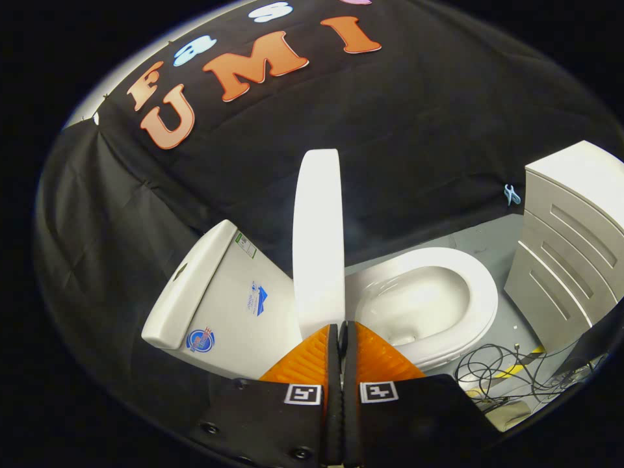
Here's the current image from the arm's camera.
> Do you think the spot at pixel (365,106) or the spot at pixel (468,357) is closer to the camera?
The spot at pixel (468,357)
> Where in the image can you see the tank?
(225,305)
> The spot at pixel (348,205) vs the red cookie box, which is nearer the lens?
I don't see any red cookie box in this image.
